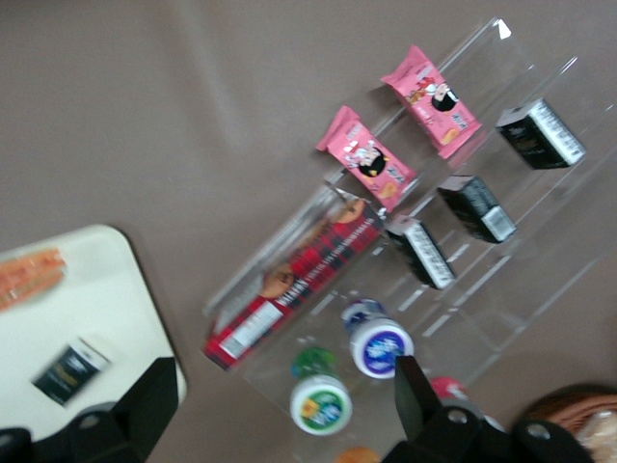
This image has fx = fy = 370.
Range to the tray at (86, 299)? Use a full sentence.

The camera's distance to the tray at (86, 299) comes out to 19.1 in.

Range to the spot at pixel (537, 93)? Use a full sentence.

The camera's distance to the spot at pixel (537, 93) comes out to 19.5 in.

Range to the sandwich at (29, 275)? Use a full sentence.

The camera's distance to the sandwich at (29, 275) comes out to 17.7 in.

